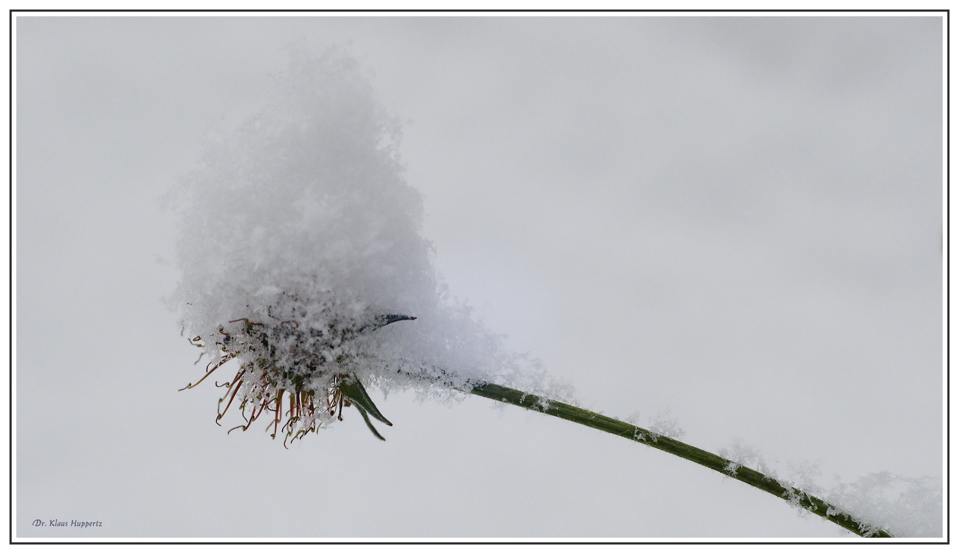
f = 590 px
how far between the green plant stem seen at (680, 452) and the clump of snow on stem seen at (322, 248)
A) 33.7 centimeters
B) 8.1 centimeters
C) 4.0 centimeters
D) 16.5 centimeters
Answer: C
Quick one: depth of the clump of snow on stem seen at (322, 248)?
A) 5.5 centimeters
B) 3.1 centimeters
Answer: A
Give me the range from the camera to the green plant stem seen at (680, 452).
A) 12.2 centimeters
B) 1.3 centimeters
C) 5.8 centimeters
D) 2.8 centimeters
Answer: C
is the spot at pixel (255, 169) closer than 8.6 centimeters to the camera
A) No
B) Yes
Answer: B
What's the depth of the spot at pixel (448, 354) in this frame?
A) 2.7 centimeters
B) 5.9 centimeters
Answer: B
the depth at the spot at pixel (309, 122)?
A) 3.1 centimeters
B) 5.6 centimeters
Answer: B
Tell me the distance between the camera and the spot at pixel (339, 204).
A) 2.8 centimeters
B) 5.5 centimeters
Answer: B
